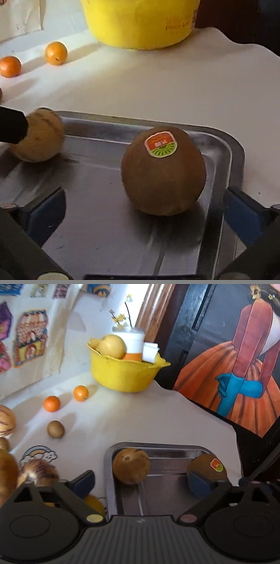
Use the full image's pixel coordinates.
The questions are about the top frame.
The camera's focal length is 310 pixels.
Which is nearest the camera out of the white-covered table at column 265, row 113 and the sticker at column 161, row 145?
Answer:
The sticker.
